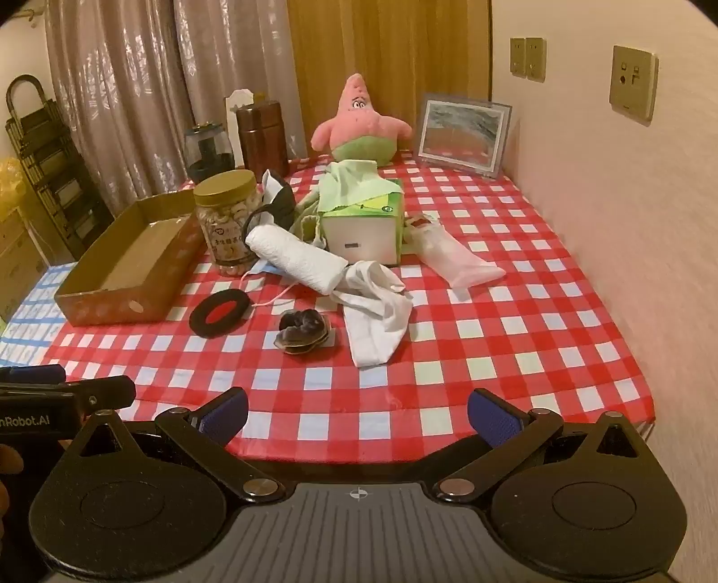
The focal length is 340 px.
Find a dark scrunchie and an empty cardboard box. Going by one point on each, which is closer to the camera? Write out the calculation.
Dark scrunchie: at (303, 332), depth ≈ 32.8 cm
Empty cardboard box: at (125, 265), depth ≈ 52.4 cm
Comparison: 32.8 < 52.4
Closer to the camera: dark scrunchie
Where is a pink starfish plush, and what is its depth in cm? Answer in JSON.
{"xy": [359, 120], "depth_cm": 65.1}
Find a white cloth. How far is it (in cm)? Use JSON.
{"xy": [377, 309], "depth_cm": 36.5}
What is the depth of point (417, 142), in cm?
70.5
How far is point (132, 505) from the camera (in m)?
0.043
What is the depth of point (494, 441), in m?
0.100
